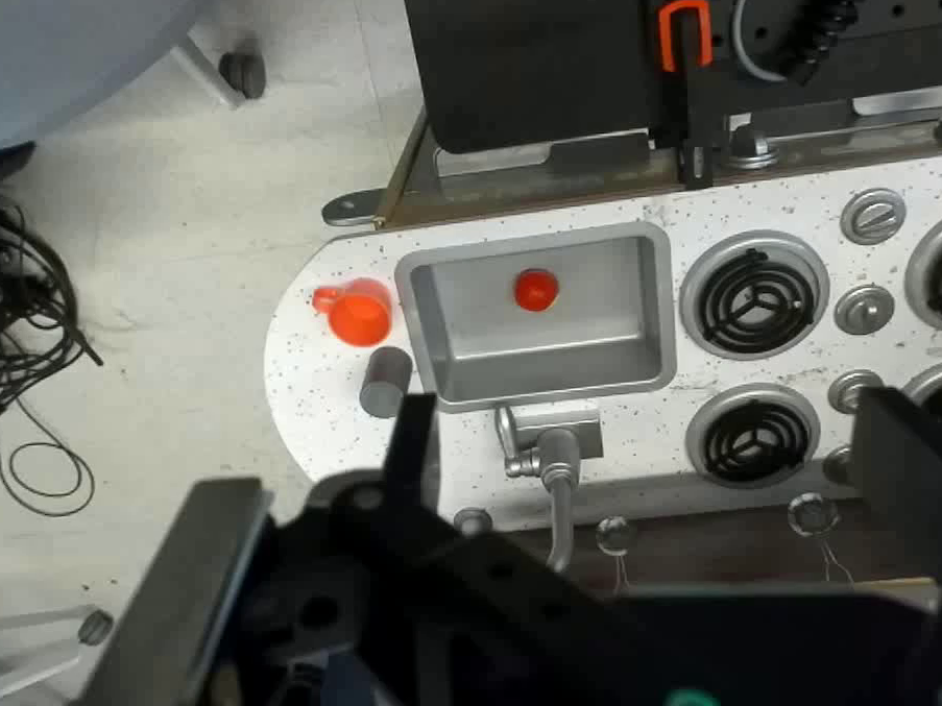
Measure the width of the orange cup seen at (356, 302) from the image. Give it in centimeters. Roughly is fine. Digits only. 7
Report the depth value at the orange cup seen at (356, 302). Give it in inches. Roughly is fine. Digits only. 27
